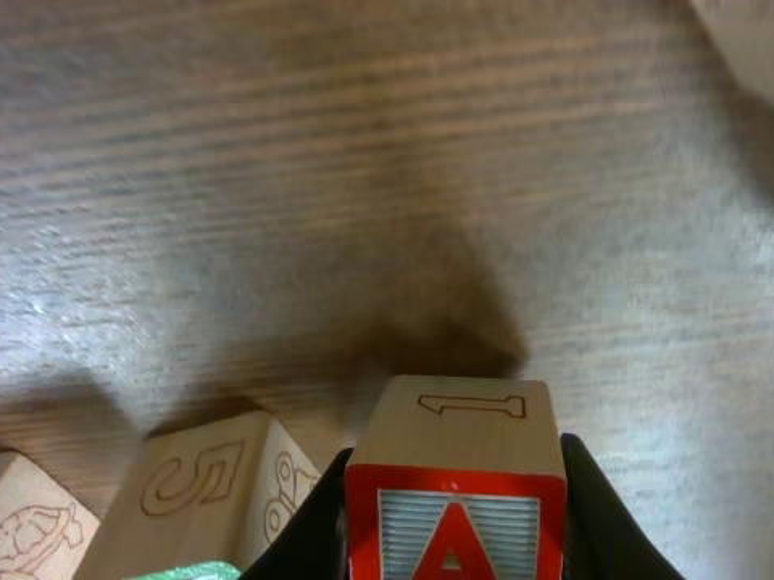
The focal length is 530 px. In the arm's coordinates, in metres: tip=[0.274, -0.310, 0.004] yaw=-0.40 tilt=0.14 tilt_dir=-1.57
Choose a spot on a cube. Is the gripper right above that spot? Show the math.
Cube: at (223, 477)
Spot straight below the gripper: (440, 414)
Gap right in the picture ≈ -0.040 m
Gap up in the picture ≈ 0.000 m
Picture right, in the arm's axes = (cos(yaw), sin(yaw)) = (cos(-0.40), sin(-0.40)) = (0.921, -0.389)
Picture up, in the arm's axes = (-sin(yaw), cos(yaw)) = (0.389, 0.921)
Move = gap right × picture right + gap up × picture up = -0.040 × (0.921, -0.389) + 0.000 × (0.389, 0.921) = (-0.037, 0.016) m
Target = tip + move = (0.274, -0.310) + (-0.037, 0.016) = (0.237, -0.294) m
Distance to move = √((-0.037)² + 0.016²) = 0.040 m
Lined up (within 0.02 m)? 0.040 ≥ 0.02, so no
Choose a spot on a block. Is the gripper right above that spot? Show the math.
Block: at (455, 468)
Spot straight below the gripper: (440, 414)
Gap right in the picture ≈ 0.001 m
Gap up in the picture ≈ 0.021 m (as if seen from straight overhead; perspective puts the point's pixel below the landing spot)
Picture right, in the arm's axes = (cos(yaw), sin(yaw)) = (cos(-0.40), sin(-0.40)) = (0.921, -0.389)
Picture up, in the arm's axes = (-sin(yaw), cos(yaw)) = (0.389, 0.921)
Move = gap right × picture right + gap up × picture up = 0.001 × (0.921, -0.389) + 0.021 × (0.389, 0.921) = (0.009, 0.019) m
Target = tip + move = (0.274, -0.310) + (0.009, 0.019) = (0.283, -0.291) m
Distance to move = √(0.009² + 0.019²) = 0.021 m
Lined up (within 0.02 m)? 0.021 ≥ 0.02, so no
